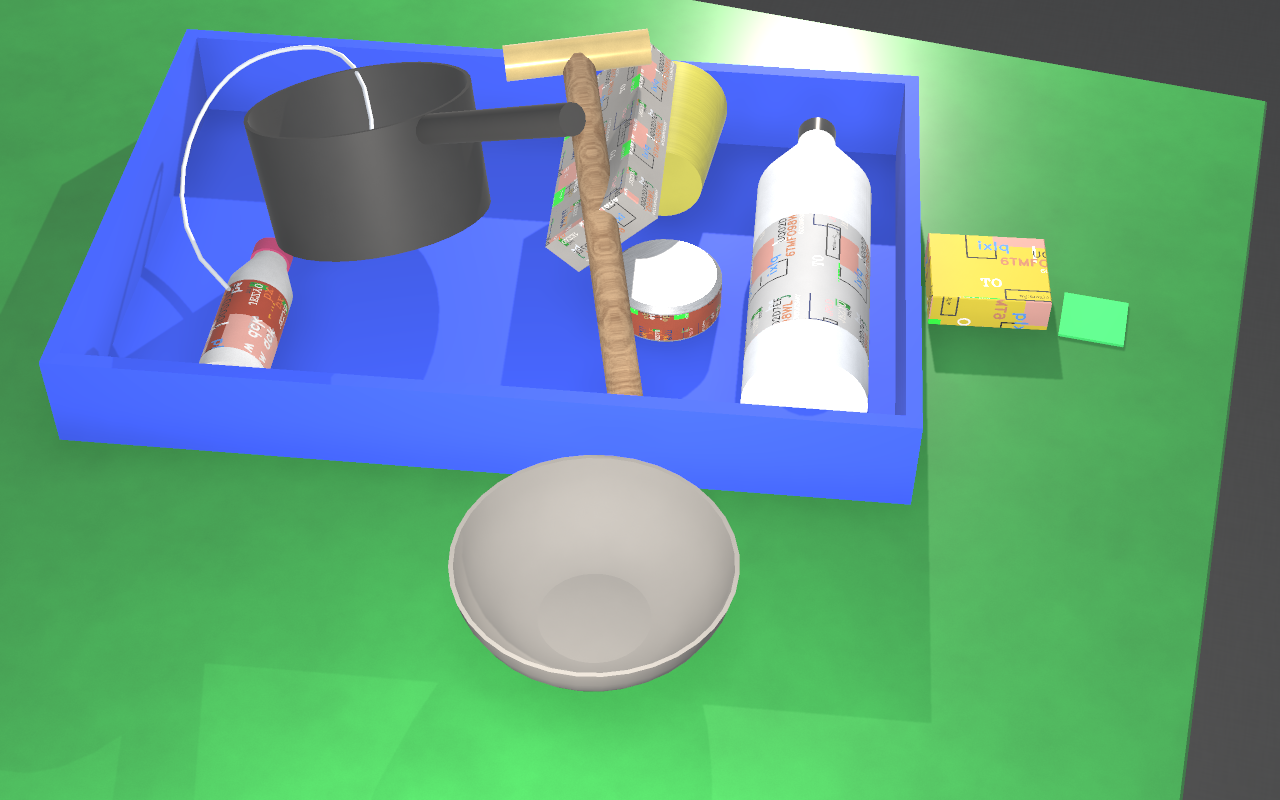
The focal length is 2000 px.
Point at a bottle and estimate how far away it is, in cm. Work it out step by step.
Position in the image: (252, 310)
Opposite edges: (223, 295), (286, 316)
Apparent size = √((286 - 223)² + (316 - 295)²) = 66 px
True size ≈ 4.7 cm
Depth = focal length × true size / apparent size = 2000 × 4.7 / 66 = 142.4 cm
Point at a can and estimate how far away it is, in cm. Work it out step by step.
Position in the image: (671, 289)
Opposite edges: (629, 295), (721, 282)
Apparent size = √((721 - 629)² + (295 - 282)²) = 93 px
True size ≈ 7.0 cm
Depth = focal length × true size / apparent size = 2000 × 7.0 / 93 = 150.5 cm
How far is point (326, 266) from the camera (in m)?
1.545
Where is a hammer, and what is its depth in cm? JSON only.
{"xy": [594, 178], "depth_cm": 145.9}
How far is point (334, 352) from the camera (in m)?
1.476
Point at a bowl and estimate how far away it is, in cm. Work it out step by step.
Position in the image: (594, 571)
Opposite edges: (449, 573), (739, 573)
Apparent size = 739 - 449 = 290 px
True size ≈ 18.3 cm
Depth = focal length × true size / apparent size = 2000 × 18.3 / 290 = 126.2 cm
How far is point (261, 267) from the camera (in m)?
1.469
